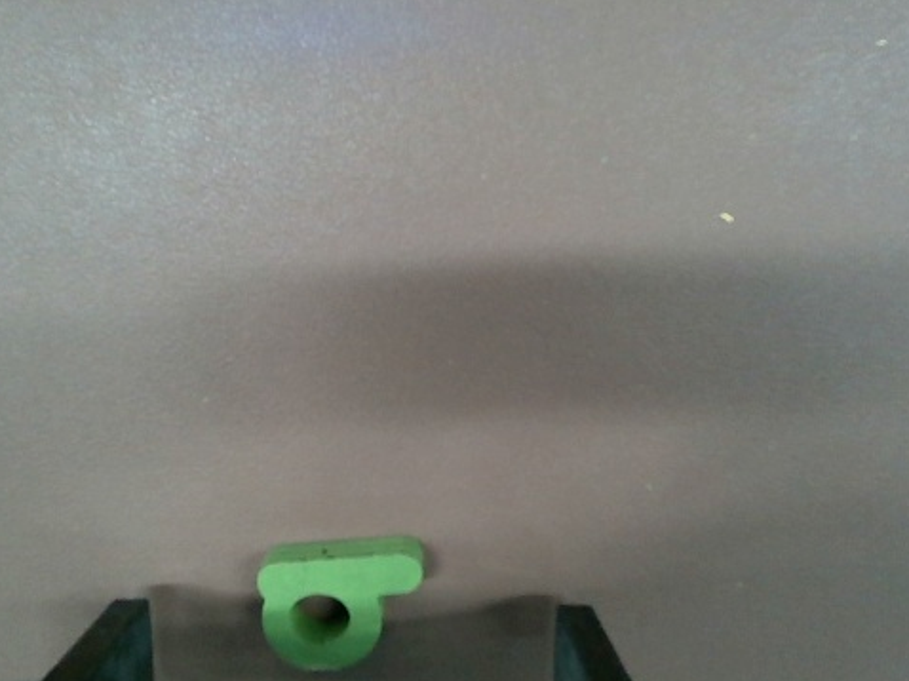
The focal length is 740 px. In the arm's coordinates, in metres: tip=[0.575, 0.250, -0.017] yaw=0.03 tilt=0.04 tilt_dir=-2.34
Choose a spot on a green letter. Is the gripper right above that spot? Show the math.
Green letter: at (331, 596)
Where the gripper would land: (359, 624)
Gap right in the image: about -0.005 m
Gap up in the image: about 0.012 m
Image right, in the arm's axes = (cos(yaw), sin(yaw)) = (cos(0.03), sin(0.03)) = (1.000, 0.030)
Image up, in the arm's axes = (-sin(yaw), cos(yaw)) = (-0.030, 1.000)
Move = gap right * image right + gap up * image up = -0.005 * (1.000, 0.030) + 0.012 * (-0.030, 1.000) = (-0.005, 0.012) m
New position = tip + move = (0.575, 0.250) + (-0.005, 0.012) = (0.570, 0.262) m
Distance to move = sqrt((-0.005)^2 + 0.012^2) = 0.013 m
Lined up (within 0.02 m)? 0.013 < 0.02, so yes
